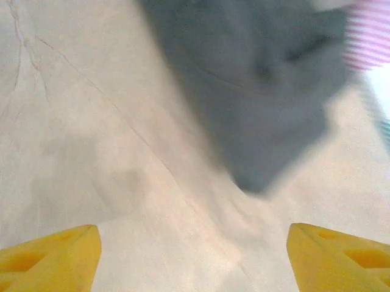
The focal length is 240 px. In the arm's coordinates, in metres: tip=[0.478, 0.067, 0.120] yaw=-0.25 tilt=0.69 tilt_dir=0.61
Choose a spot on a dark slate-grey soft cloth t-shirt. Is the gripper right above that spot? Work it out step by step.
Dark slate-grey soft cloth t-shirt: pixel (256, 91)
Going straight down, the gripper lands at: (129, 199)
Error right in the image: about 0.124 m
Error up in the image: about 0.098 m
Image right, in the arm's axes = (cos(yaw), sin(yaw)) = (cos(-0.25), sin(-0.25)) = (0.969, -0.247)
Image up, in the arm's axes = (-sin(yaw), cos(yaw)) = (0.247, 0.969)
Move = error right * image right + error up * image up = 0.124 * (0.969, -0.247) + 0.098 * (0.247, 0.969) = (0.144, 0.064) m
New position = tip + move = (0.478, 0.067) + (0.144, 0.064) = (0.622, 0.131) m
Length of the move = sqrt(0.144^2 + 0.064^2) = 0.158 m
Lined up (within 0.02 m)? 0.158 >= 0.02, so no
